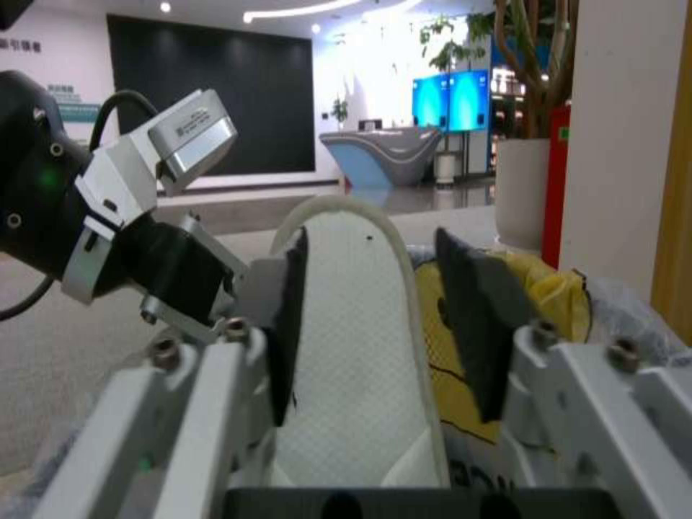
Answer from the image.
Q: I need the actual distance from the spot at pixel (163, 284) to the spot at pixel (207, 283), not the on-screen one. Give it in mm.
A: Best guess: 22mm.
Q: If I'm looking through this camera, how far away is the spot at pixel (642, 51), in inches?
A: Around 39.4in.
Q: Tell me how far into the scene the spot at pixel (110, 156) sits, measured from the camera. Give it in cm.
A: That's 16.9cm.
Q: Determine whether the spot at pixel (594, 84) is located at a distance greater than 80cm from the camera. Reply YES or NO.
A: YES
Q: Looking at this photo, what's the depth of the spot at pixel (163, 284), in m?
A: 0.187m, roughly.
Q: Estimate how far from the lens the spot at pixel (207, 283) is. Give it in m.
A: About 0.197m.
